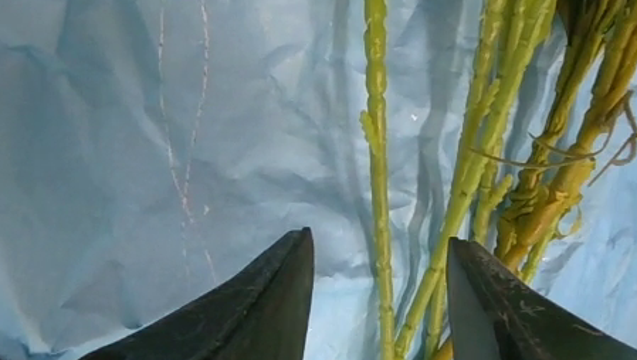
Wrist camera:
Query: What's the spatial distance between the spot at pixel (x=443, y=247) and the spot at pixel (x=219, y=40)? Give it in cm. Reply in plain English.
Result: Around 9.3 cm.
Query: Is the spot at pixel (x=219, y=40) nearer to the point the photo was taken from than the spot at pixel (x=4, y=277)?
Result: No
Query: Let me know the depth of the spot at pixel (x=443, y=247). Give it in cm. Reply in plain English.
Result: Around 19.3 cm.
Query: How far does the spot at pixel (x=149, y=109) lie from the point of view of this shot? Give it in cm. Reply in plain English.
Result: That's 16.1 cm.
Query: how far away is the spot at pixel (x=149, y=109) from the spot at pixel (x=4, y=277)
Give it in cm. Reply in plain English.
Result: The distance is about 5.1 cm.
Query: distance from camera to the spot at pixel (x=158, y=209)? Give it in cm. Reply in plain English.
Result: Approximately 16.5 cm.
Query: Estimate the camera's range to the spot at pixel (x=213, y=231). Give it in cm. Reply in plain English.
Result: Roughly 17.2 cm.
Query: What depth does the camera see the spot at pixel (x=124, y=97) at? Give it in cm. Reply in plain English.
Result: Its depth is about 15.6 cm.
